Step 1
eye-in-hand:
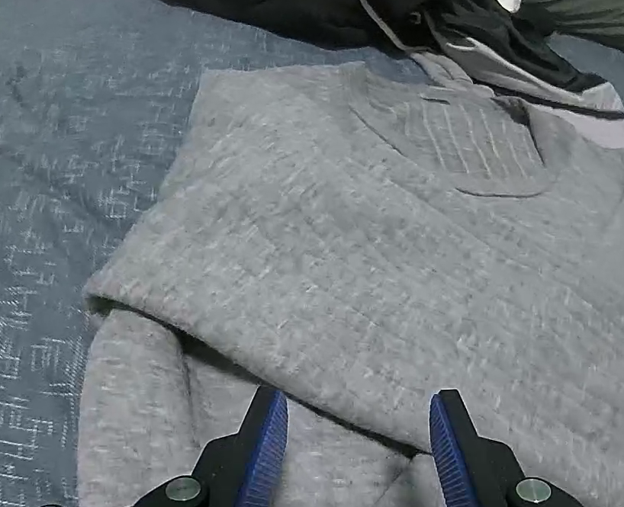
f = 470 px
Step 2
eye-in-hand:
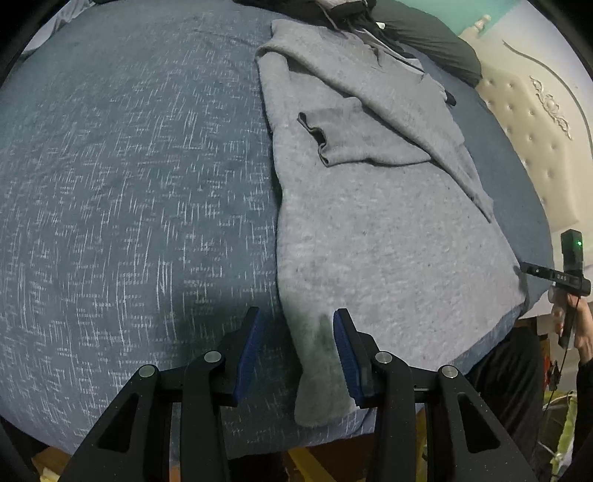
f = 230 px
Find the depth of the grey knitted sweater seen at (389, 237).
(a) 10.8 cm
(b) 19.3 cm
(b)
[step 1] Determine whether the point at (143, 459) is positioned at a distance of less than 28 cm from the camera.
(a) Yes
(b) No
(a)
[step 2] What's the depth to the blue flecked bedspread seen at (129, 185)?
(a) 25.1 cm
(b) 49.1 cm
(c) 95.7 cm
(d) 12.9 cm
(d)
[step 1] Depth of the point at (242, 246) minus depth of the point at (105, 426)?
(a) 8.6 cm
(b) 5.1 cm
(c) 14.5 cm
(b)
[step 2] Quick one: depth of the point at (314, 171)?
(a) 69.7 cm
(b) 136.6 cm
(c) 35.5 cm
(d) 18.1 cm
(d)
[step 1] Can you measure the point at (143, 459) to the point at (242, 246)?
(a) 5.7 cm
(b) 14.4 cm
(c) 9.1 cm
(c)
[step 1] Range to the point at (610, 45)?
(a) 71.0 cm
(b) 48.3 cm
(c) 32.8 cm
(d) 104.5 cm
(a)
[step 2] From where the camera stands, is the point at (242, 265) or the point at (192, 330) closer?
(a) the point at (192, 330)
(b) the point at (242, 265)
(a)
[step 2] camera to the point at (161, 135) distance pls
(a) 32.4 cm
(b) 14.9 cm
(b)
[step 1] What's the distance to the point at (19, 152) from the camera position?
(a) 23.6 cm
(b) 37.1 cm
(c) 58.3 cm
(a)
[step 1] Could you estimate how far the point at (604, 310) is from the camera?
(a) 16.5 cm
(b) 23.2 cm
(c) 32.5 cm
(b)
